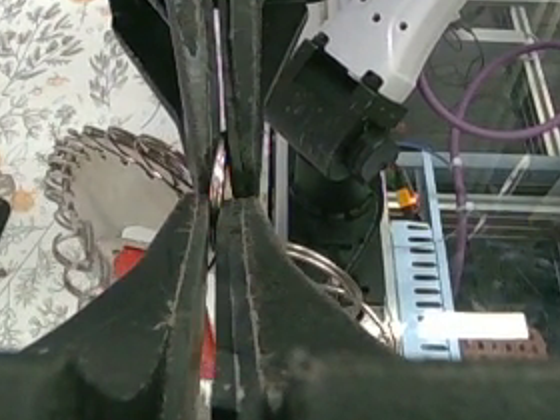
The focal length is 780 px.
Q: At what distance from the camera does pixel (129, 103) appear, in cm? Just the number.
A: 67.6
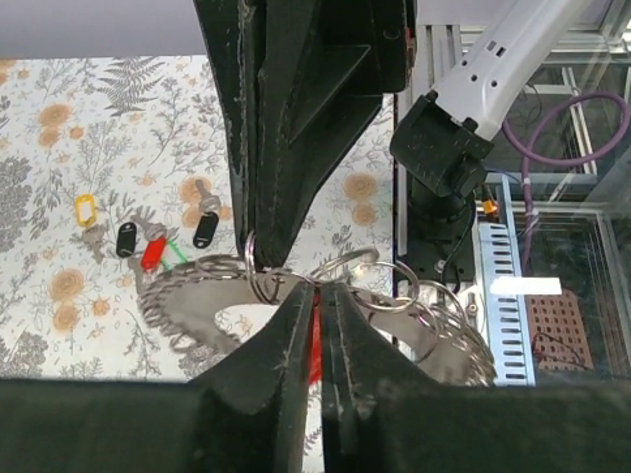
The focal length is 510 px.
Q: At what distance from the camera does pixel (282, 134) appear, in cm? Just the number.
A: 13.9
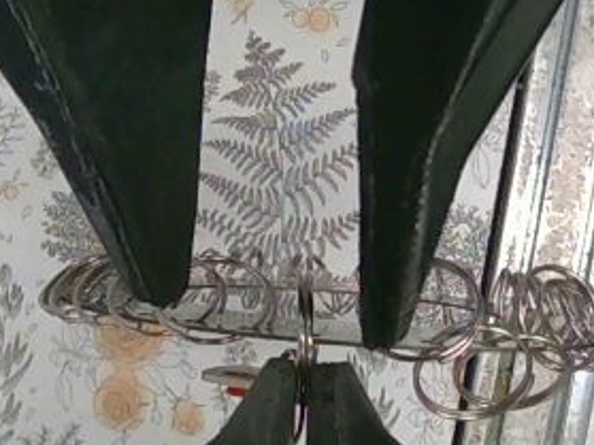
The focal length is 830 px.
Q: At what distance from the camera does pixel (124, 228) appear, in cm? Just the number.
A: 12.4
